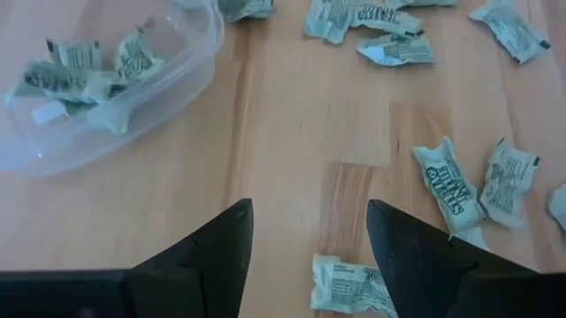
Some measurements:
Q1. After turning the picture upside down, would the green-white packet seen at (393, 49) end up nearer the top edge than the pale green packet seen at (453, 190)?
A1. No.

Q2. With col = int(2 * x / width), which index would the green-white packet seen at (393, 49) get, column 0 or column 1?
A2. Column 1.

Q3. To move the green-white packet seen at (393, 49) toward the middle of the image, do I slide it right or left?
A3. Left.

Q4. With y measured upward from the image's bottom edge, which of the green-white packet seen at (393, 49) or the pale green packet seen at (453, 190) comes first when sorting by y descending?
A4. The green-white packet.

